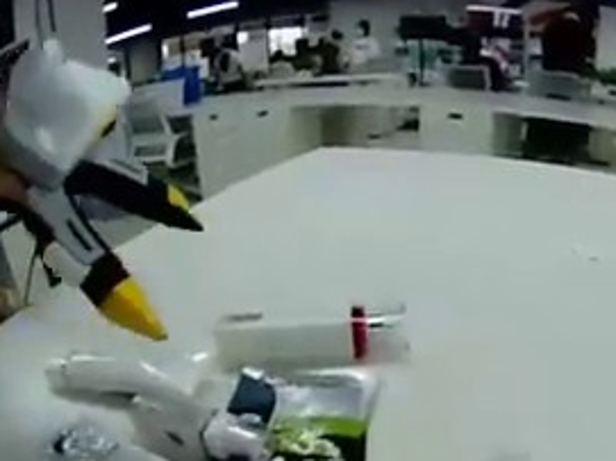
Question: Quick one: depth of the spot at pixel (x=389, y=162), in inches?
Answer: 43.5in.

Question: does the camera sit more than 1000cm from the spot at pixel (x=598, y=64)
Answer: No.

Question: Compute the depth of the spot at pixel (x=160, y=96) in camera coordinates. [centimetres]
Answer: 353.9cm.

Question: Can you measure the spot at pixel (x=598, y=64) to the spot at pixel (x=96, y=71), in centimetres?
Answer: 563.3cm.

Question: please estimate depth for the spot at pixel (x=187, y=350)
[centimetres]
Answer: 44.3cm.

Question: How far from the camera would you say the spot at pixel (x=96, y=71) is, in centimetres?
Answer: 27.5cm.

